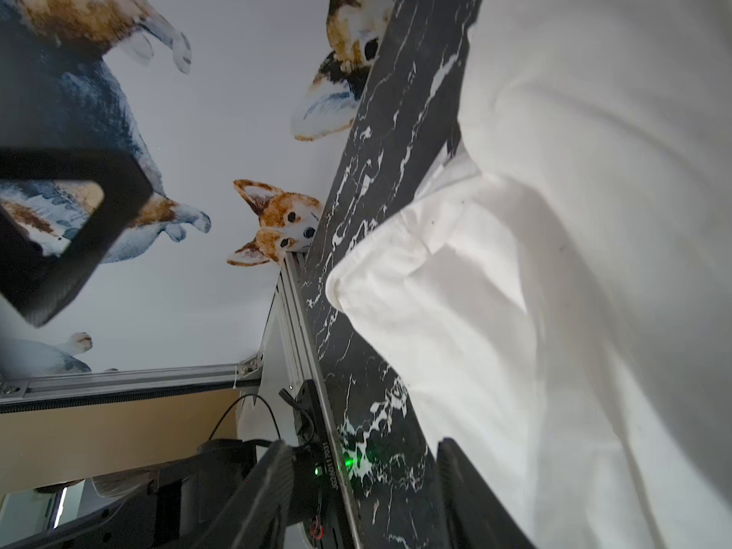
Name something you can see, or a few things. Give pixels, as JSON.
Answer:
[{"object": "cloth", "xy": [605, 284]}]

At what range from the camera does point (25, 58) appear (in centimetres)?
27.8

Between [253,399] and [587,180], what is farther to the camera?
[253,399]

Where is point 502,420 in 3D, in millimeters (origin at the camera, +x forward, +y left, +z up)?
(152, -68, -67)

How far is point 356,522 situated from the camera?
27.6 centimetres

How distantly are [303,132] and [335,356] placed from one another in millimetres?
267

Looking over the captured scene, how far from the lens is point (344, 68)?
14.37 inches

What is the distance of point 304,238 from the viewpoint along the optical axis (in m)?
0.512

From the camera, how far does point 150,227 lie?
16.36 inches

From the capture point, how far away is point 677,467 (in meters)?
0.099

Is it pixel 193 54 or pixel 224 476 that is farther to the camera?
pixel 193 54

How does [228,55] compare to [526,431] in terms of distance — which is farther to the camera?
[228,55]

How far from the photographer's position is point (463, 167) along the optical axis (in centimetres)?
16.6

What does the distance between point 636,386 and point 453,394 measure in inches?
3.43

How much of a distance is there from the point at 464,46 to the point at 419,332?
6.70 inches

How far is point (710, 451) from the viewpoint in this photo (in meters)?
0.094

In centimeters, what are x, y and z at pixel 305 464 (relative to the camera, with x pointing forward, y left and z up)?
(32.8, 6.5, -19.2)

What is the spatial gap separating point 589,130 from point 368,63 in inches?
12.91
